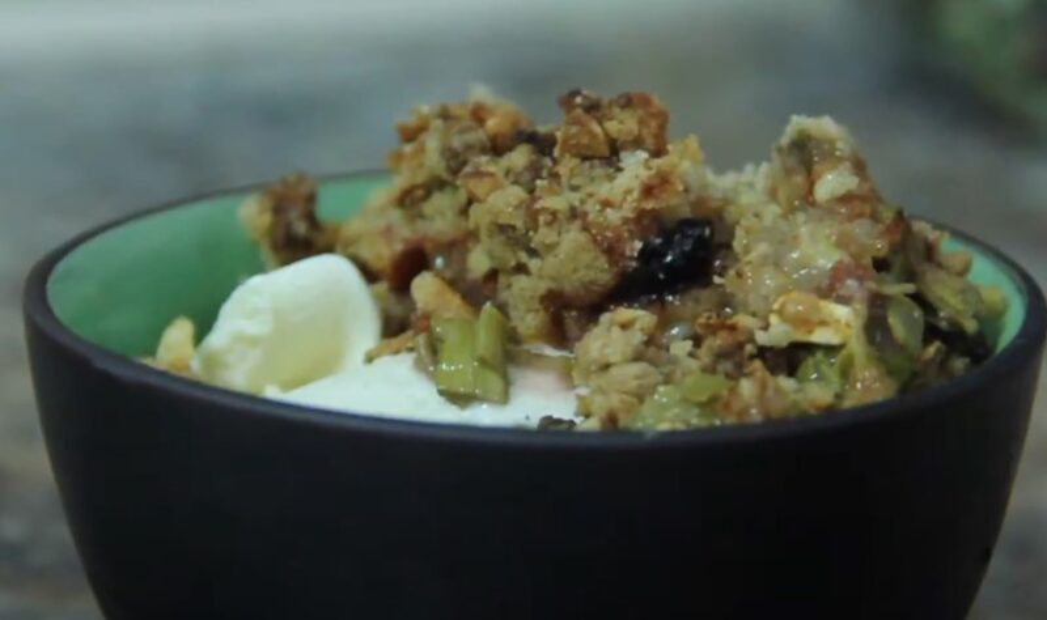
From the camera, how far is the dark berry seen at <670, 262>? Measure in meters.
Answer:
0.318 m.
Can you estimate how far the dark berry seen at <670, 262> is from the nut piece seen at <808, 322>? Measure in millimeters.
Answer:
Just about 21 mm.
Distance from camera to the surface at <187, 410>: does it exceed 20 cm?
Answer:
Yep
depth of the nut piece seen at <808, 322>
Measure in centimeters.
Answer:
The nut piece seen at <808, 322> sits about 30.5 cm away.
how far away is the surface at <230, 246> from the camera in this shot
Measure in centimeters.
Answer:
37.5 cm, roughly.
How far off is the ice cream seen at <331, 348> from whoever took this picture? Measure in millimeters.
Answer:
The ice cream seen at <331, 348> sits about 343 mm away.
